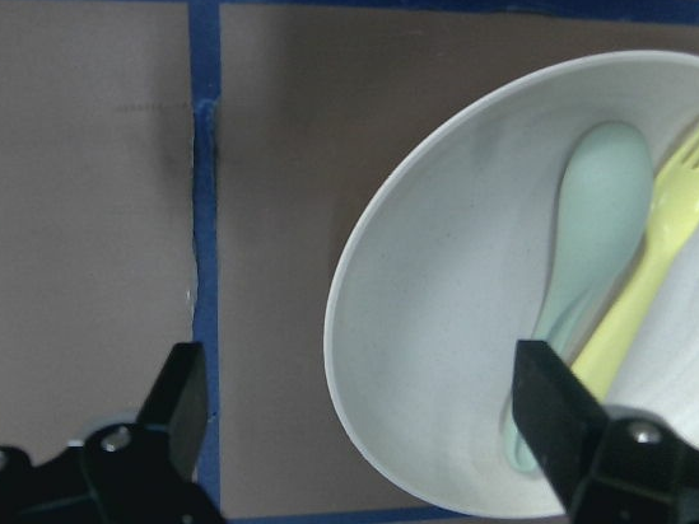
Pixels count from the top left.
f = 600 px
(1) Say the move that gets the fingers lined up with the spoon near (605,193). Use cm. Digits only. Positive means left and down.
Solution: [-9.1, -3.4]
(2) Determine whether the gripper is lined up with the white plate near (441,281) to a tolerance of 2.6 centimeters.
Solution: no
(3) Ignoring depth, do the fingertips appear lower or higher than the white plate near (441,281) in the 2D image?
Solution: lower
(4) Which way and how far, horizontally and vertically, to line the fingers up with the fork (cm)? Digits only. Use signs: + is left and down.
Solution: [-12.5, -3.8]
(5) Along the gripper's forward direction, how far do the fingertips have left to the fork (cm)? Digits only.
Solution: 7.6
